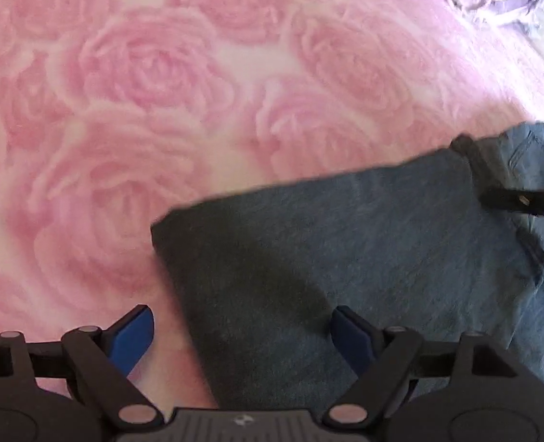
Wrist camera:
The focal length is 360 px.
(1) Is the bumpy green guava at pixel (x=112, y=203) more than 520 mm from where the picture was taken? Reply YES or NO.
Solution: No bumpy green guava in view, so I can't say.
(2) Going by depth from the camera, is the point at (x=486, y=351) the nearer one relative to the point at (x=20, y=324)? Reply YES or NO.
Solution: YES
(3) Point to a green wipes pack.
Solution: I can't answer that: there isn't a green wipes pack in the photo.
(4) Measured from the camera, is the plush pink rose-patterned blanket at pixel (x=153, y=109) farther than the point at (x=117, y=298)? Reply YES or NO.
Solution: YES
(5) What is the distance between the camera and the point at (x=33, y=53)? Answer in a sentence.
Solution: From the viewpoint of this photo, the point at (x=33, y=53) is 200 mm away.
